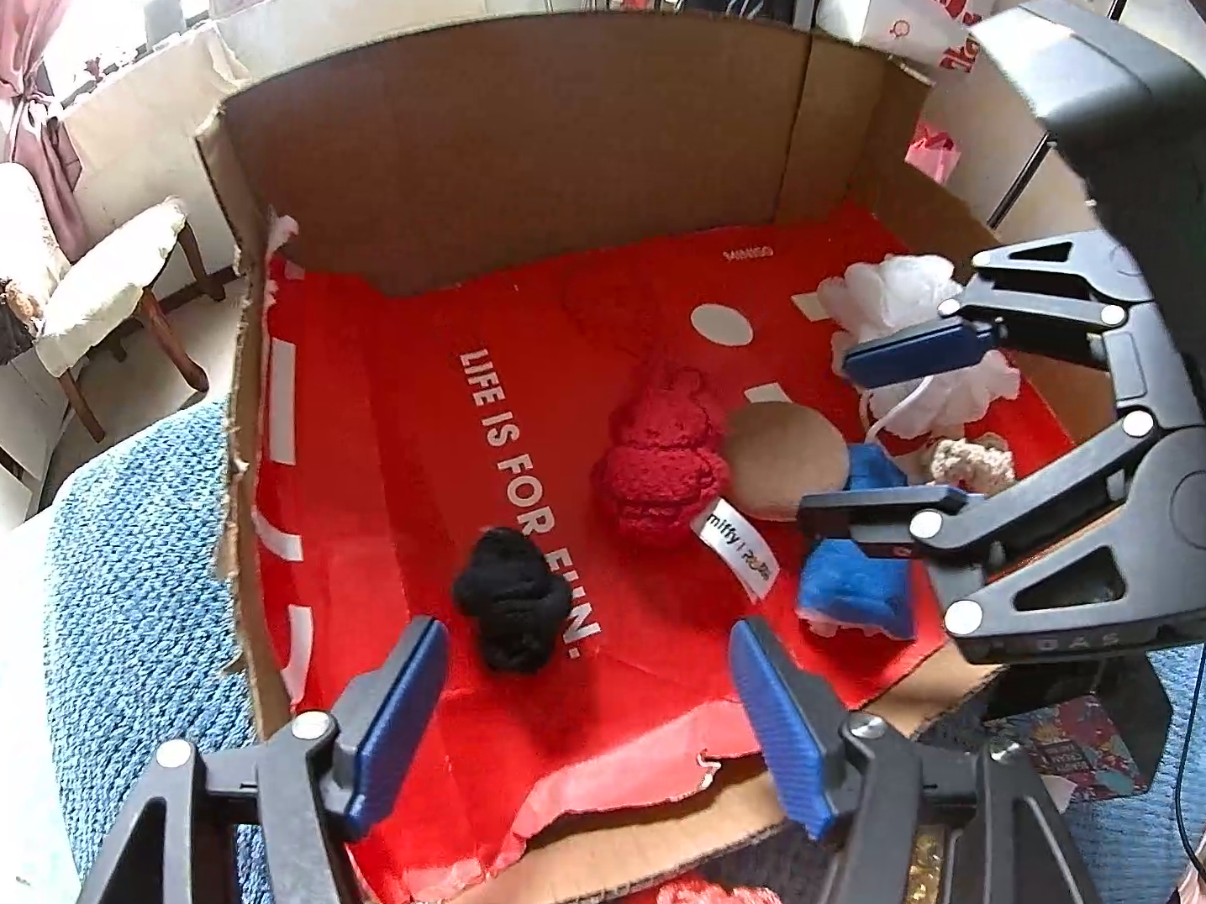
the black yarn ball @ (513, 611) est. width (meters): 0.04
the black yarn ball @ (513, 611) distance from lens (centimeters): 14
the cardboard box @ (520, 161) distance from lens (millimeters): 190
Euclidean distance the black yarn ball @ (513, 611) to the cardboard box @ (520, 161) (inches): 7
